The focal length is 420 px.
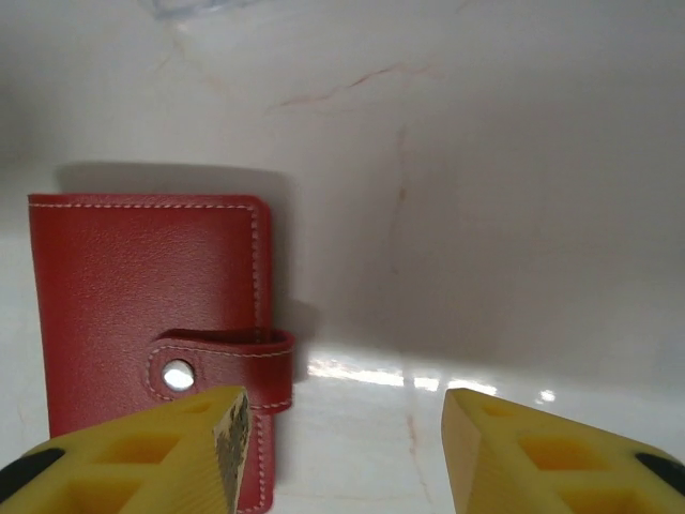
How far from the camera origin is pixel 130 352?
0.125m

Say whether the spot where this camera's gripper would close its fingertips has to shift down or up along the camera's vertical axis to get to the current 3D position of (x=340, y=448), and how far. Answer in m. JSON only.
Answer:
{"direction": "down", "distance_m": 0.030}

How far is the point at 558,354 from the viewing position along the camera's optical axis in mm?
123

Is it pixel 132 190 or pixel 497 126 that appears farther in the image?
pixel 132 190

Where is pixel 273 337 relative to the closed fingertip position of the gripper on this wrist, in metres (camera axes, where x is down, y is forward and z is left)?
(-0.009, 0.036, 0.022)

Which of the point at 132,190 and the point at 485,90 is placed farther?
the point at 132,190

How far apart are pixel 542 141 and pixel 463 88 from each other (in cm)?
2.6

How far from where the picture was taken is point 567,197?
116mm

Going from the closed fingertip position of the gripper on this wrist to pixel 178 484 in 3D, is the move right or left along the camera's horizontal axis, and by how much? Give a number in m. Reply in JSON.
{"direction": "left", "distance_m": 0.024}

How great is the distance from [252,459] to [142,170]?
0.098m

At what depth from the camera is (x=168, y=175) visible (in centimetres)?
13.4

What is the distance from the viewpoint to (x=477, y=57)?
4.50 inches

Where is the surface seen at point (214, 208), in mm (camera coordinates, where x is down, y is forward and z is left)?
(-14, 118, 35)

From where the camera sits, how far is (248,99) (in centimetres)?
12.6

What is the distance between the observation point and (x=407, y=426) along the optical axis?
134 mm

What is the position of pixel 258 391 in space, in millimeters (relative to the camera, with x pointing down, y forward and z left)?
(39, 121, 24)

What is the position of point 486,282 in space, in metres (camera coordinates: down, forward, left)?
(0.007, 0.123, -0.043)

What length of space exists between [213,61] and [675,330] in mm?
155

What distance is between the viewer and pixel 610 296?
11.8cm

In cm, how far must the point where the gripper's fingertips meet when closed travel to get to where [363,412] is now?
4.5

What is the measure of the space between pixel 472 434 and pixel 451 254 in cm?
5.9

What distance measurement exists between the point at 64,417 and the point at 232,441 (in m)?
0.085

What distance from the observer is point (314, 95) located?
0.403ft

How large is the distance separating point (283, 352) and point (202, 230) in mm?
42
